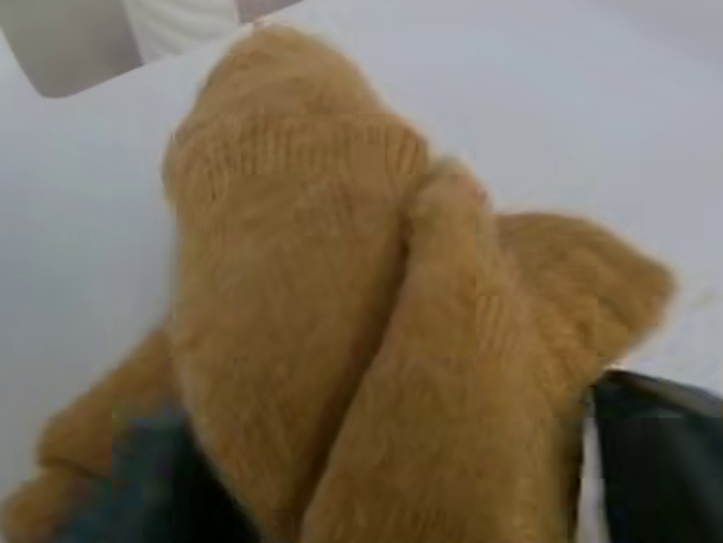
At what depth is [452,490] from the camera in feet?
0.20

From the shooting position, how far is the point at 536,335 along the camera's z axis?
0.08m

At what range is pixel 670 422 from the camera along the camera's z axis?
78 millimetres

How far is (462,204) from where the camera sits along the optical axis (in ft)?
0.27

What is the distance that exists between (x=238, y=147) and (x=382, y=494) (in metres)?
0.05

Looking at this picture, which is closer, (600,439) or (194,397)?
(194,397)

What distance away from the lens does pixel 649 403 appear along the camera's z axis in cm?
8.6

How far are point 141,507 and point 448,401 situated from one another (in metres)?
0.03

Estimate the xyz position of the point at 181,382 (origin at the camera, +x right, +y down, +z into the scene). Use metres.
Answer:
(-0.018, 0.011, 0.074)

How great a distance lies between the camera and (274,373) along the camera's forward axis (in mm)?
70

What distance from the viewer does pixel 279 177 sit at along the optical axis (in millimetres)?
86

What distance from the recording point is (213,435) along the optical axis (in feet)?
0.22

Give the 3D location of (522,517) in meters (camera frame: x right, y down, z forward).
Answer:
(0.014, 0.022, 0.065)

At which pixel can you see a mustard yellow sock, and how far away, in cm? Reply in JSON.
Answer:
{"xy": [355, 310], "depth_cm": 7.3}

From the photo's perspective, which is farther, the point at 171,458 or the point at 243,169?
the point at 243,169

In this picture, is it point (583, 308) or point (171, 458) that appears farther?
point (583, 308)

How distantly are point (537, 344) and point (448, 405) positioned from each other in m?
0.02

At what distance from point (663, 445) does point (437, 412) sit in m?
0.03
